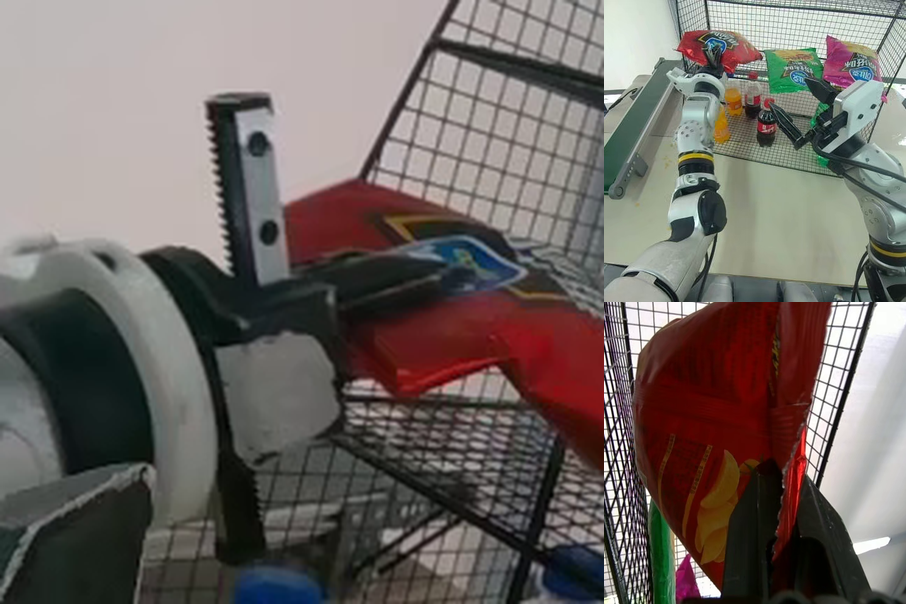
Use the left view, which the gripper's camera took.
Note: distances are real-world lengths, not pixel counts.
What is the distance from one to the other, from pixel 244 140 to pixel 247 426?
0.211ft

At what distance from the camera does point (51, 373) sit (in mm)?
230

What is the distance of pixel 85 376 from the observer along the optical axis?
0.232m

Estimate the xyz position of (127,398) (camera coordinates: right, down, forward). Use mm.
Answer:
(-36, 20, 233)

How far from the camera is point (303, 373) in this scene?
25.8 centimetres

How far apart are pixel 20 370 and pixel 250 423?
5.2cm

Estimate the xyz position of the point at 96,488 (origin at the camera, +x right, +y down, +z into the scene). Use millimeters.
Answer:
(-17, 16, 94)

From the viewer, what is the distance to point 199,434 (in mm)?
235

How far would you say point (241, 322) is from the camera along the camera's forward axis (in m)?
0.247

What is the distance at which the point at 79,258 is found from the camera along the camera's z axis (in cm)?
24.5

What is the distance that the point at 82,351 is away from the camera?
0.768ft

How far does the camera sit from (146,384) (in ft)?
0.767

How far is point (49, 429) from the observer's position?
0.734ft

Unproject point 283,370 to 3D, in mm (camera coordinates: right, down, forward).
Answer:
(-4, 16, 255)
